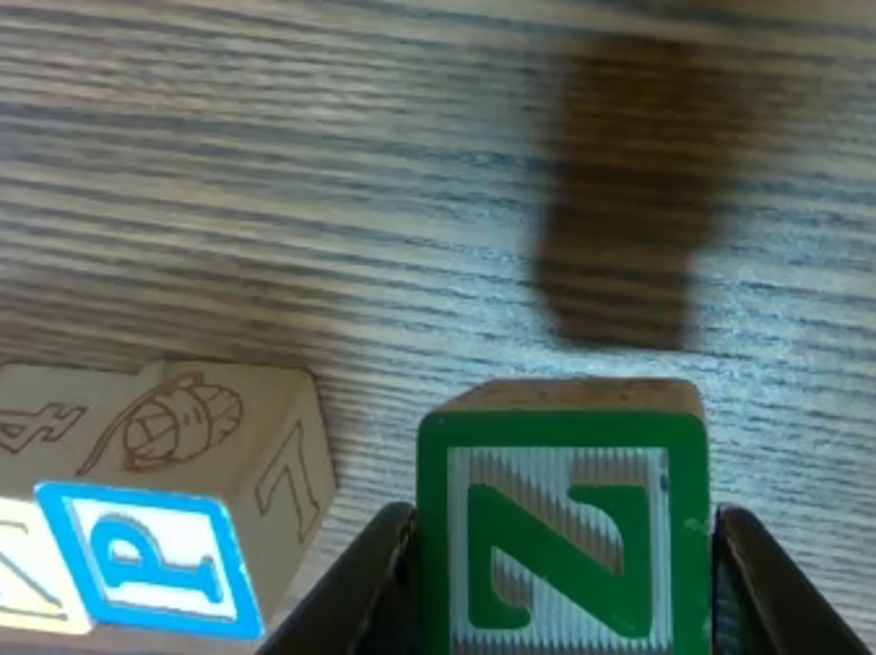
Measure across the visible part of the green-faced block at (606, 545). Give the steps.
Actual size ≈ 2.9 cm
Endpoints: (422, 545), (708, 545)
Size in pixels = 708 - 422 = 286 px
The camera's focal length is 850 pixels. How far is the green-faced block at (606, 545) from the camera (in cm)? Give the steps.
Depth = focal length × actual size / size in pixels = 850 × 2.9 / 286 = 8.6 cm
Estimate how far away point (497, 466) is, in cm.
8.5
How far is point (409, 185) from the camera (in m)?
0.121
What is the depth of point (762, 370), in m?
0.127
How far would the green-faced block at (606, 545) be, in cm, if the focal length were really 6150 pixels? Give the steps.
Depth = focal length × actual size / size in pixels = 6150 × 2.9 / 286 = 62.4 cm
